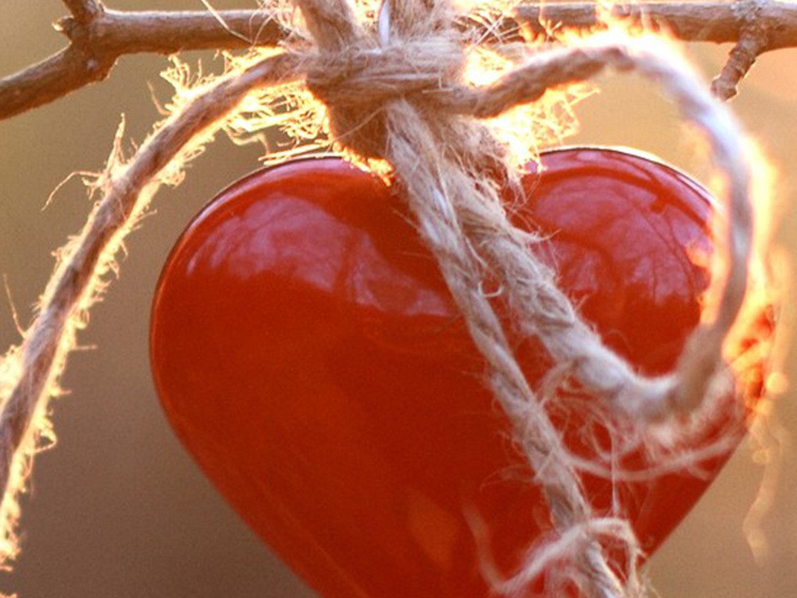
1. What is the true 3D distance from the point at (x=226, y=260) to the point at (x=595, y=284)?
2.5cm
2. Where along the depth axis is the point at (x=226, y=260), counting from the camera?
16.9cm
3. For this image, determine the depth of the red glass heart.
16.7cm
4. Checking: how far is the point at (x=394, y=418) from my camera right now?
16.7cm
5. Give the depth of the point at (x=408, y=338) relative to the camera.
16.6cm
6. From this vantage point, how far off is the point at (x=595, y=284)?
16.8cm
